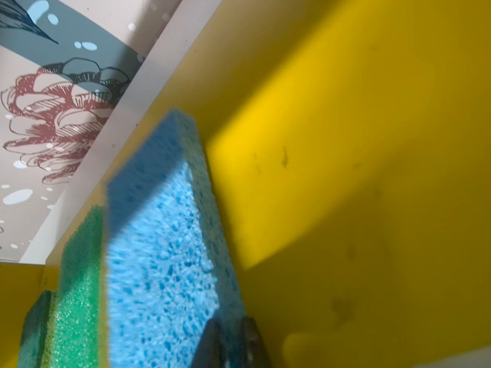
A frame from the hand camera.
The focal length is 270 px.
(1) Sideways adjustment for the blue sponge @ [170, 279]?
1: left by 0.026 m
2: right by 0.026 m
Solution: 1
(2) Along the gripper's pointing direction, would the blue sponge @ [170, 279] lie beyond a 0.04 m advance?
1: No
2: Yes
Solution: 1
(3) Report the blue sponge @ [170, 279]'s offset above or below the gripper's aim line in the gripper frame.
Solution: up by 0.004 m
